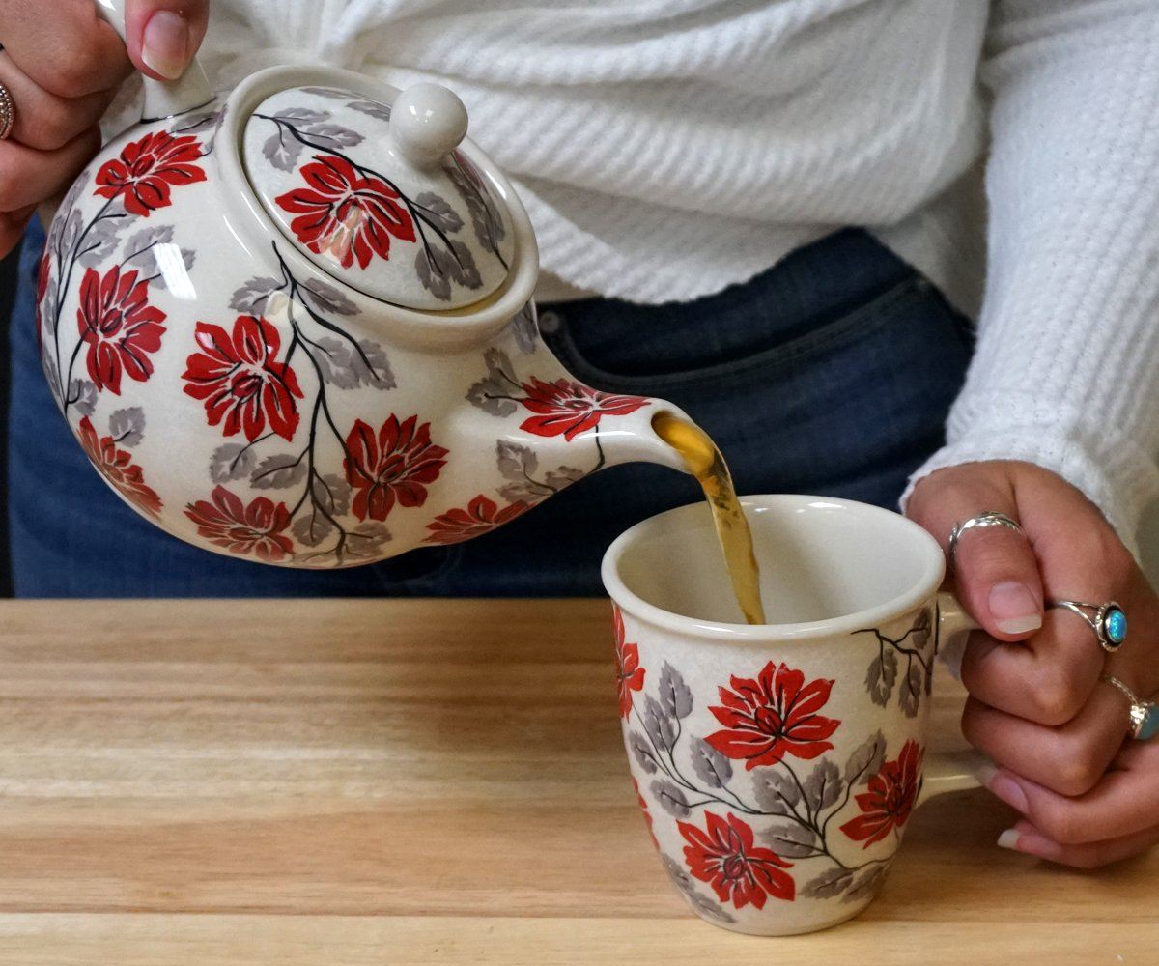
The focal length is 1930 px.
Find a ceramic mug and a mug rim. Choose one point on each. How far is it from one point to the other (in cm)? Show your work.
Ceramic mug: at (783, 704), depth ≈ 50.3 cm
Mug rim: at (773, 630), depth ≈ 49.6 cm
Offset in the image plane ≈ 2.0 cm
Depth offset = 50.3 - 49.6 = 0.7 cm
Total distance = √(offset in the image plane² + depth offset²) = √(2.0² + 0.7²) = 2.1 cm
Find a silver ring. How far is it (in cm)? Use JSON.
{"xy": [979, 522], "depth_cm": 56.8}
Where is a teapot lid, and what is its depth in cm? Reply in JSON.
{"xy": [381, 192], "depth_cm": 50.6}
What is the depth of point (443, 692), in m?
0.66
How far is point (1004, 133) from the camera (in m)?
0.71
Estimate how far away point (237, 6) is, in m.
0.60
